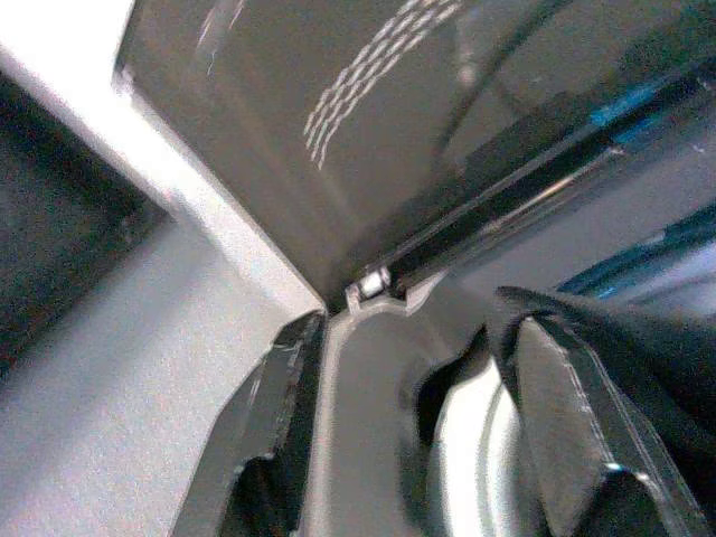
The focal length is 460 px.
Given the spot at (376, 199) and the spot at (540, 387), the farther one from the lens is the spot at (376, 199).
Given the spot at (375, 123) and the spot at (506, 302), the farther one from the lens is the spot at (375, 123).
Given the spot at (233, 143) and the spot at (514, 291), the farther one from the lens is the spot at (233, 143).
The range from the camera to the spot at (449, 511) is 340 millimeters.
